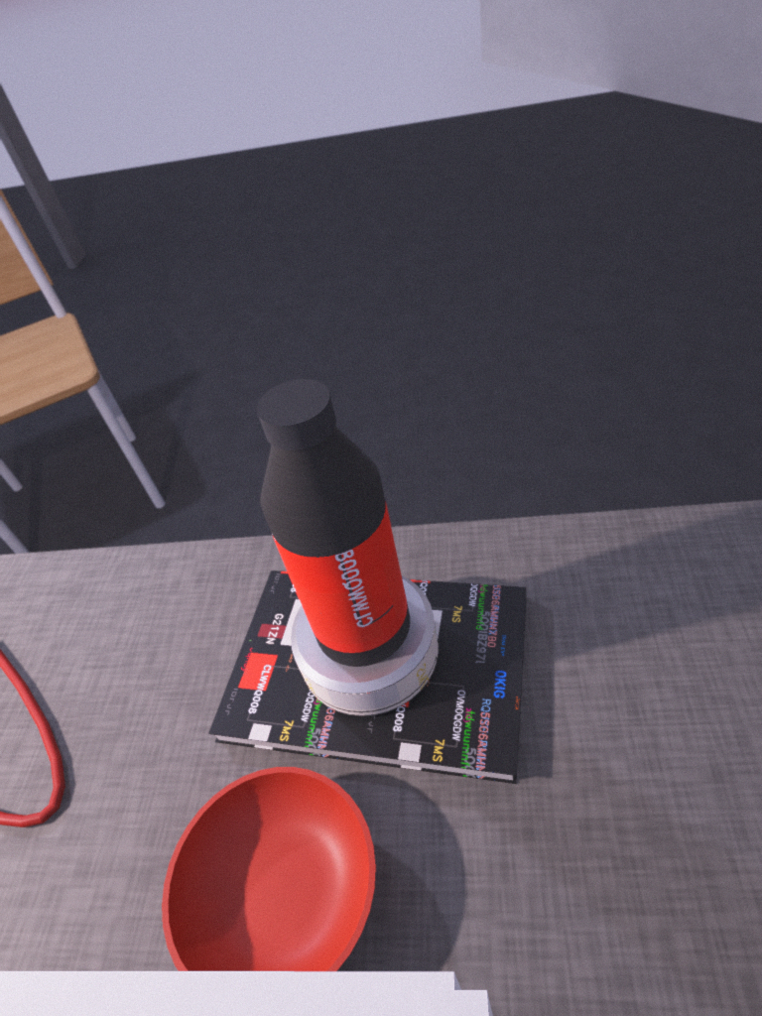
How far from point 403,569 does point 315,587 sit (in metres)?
0.16

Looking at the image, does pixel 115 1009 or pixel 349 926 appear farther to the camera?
pixel 349 926

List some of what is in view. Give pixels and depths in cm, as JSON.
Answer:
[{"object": "book", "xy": [412, 734], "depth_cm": 36.0}]

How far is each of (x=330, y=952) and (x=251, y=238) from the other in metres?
3.28

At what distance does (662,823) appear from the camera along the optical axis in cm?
32.2

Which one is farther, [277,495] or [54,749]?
[54,749]

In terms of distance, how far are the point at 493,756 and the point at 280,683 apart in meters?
0.14

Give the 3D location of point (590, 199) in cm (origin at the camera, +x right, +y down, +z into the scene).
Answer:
(93.2, -136.8, 285.9)

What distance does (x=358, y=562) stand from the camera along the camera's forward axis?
294mm

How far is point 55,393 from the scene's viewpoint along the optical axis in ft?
5.06

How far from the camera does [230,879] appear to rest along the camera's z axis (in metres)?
0.33

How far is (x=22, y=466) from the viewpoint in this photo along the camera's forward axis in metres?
2.13

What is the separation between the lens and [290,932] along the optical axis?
310 millimetres

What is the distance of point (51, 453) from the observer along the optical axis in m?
2.16

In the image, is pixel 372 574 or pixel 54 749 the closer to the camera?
pixel 372 574

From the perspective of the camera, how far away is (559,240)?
8.674 feet

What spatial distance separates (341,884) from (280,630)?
0.15 m

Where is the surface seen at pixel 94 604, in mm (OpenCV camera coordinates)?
(-213, 72, 479)
